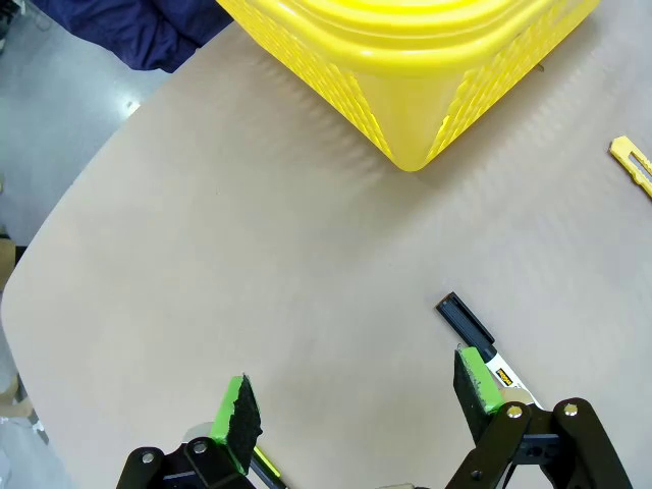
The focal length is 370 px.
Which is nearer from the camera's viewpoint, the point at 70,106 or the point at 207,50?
the point at 207,50

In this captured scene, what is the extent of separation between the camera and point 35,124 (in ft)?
5.401

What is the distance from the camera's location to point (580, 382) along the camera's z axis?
20.4cm

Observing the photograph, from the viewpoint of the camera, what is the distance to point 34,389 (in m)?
0.298

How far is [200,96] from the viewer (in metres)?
0.294

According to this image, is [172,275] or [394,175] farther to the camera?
[172,275]

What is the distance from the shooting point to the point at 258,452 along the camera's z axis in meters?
0.240

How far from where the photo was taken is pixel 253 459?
0.772 feet

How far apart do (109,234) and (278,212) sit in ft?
0.540

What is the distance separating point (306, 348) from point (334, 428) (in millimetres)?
60

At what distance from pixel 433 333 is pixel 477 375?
0.128 m

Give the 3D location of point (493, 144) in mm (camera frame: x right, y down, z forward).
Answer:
(122, -75, 241)

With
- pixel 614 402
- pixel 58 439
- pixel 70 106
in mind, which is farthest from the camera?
pixel 70 106

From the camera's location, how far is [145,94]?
1459mm

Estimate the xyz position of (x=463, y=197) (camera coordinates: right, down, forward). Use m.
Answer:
(0.095, -0.035, 0.240)

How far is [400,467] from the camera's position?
0.728ft

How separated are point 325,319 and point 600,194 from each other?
0.226 metres

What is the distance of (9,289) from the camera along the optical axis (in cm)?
32.3

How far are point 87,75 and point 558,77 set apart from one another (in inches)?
86.21

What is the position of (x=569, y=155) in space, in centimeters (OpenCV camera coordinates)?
(18.4, -6.9, 22.7)

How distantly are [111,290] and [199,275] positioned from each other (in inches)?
3.73

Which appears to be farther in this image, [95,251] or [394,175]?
[95,251]

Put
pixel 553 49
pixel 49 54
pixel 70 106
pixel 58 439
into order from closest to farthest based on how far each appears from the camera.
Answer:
pixel 553 49, pixel 58 439, pixel 70 106, pixel 49 54
